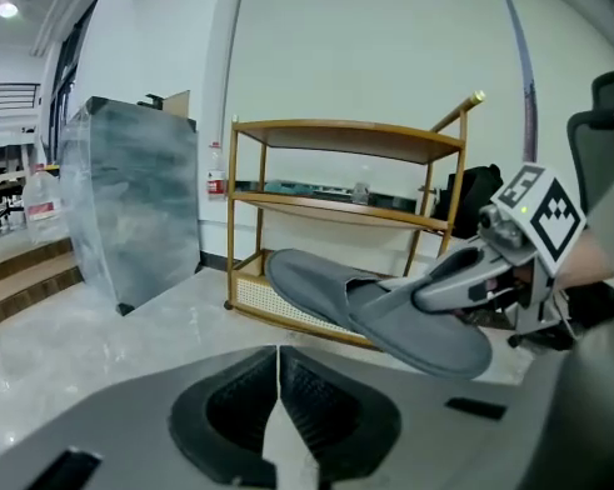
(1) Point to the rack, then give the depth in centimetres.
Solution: (348, 136), 51.5 cm
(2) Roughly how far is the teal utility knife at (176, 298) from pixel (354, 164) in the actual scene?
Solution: I can't answer that: there isn't a teal utility knife in the photo.
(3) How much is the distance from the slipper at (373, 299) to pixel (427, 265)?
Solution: 70.7 cm
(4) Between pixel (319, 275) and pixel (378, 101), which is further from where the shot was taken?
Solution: pixel (378, 101)
